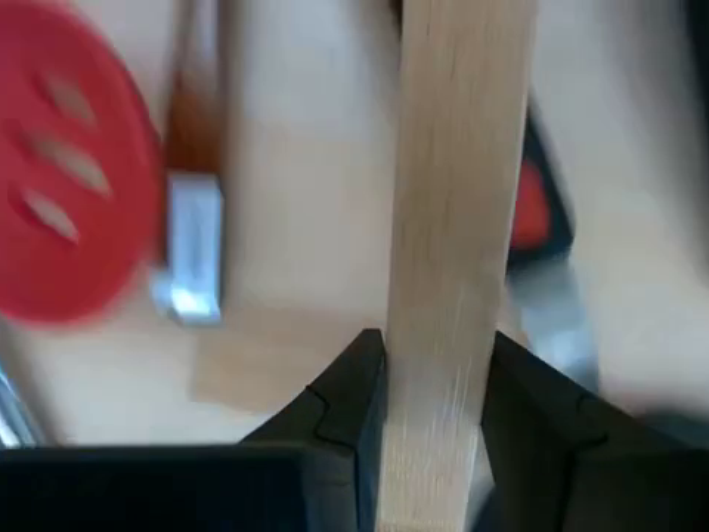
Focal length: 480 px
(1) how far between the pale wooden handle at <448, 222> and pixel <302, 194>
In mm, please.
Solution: approximately 72 mm
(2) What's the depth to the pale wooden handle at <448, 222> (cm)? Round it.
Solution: approximately 8 cm
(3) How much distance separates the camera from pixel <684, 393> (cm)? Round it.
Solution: approximately 15 cm
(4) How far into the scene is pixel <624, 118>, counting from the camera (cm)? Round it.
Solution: approximately 14 cm
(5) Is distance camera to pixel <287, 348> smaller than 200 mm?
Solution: yes
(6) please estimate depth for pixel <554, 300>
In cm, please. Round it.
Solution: approximately 14 cm
